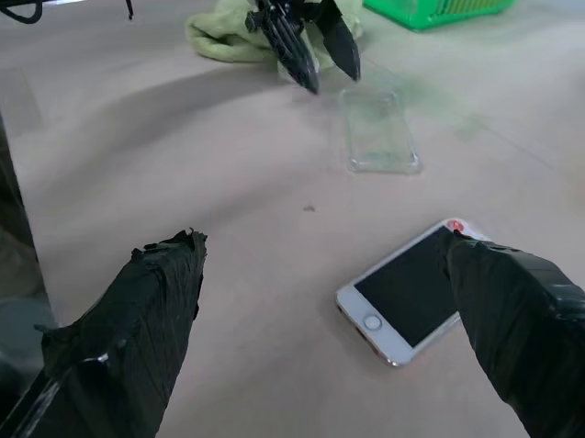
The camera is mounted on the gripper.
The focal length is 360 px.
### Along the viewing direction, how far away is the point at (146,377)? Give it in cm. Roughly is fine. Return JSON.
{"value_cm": 6}

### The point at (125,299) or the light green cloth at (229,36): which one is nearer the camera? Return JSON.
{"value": "point at (125,299)"}

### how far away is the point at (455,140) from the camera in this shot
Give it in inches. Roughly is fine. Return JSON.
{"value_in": 13}

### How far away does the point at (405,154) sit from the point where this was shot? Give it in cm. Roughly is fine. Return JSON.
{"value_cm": 31}

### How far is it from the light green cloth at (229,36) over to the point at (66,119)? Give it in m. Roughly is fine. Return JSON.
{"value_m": 0.18}

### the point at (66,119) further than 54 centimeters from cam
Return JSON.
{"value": false}

